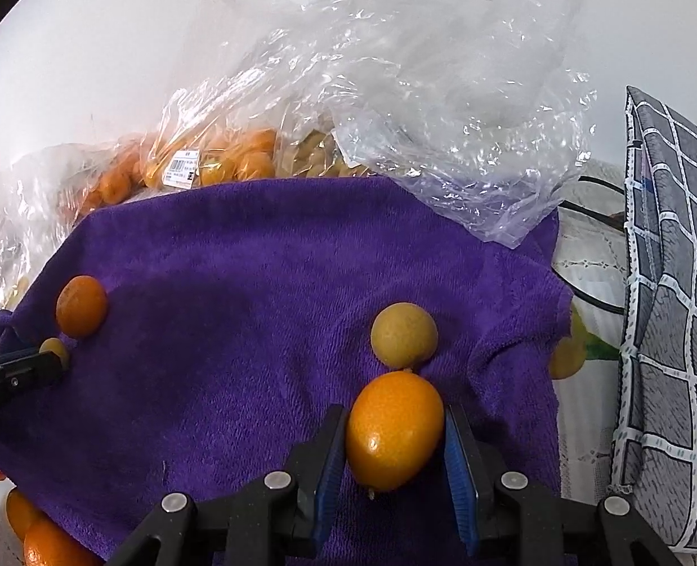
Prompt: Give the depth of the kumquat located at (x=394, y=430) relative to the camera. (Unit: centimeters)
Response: Around 9.6 centimeters.

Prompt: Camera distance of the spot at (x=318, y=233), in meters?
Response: 0.208 meters from the camera.

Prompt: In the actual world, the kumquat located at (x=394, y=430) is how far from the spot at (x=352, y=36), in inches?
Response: My estimate is 10.4 inches.

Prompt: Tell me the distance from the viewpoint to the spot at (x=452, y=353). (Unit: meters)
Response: It's 0.137 meters away.

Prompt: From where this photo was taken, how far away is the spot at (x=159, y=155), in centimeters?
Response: It's 31.4 centimeters away.

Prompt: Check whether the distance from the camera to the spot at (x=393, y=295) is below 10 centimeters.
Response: no

